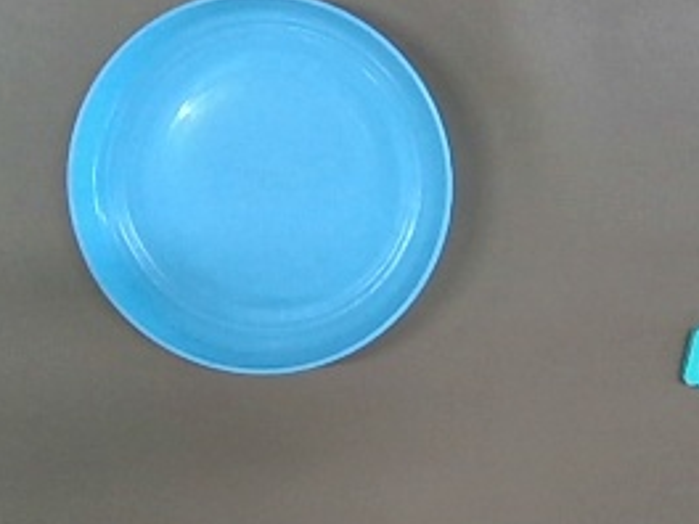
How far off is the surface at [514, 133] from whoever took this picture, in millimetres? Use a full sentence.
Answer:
From where the picture was taken, the surface at [514, 133] is about 535 mm away.
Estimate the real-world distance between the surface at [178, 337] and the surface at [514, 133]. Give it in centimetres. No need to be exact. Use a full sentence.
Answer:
The distance from the surface at [178, 337] to the surface at [514, 133] is 21 cm.
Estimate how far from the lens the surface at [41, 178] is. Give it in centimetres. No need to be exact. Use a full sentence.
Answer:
Measured from the camera, the surface at [41, 178] is 57 cm away.
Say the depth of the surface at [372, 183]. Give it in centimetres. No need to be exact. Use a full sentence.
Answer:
Seen from the camera, the surface at [372, 183] lies at a depth of 54 cm.
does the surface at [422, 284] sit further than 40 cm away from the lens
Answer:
yes
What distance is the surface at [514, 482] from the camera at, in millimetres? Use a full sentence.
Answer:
In this image, the depth of the surface at [514, 482] is roughly 569 mm.
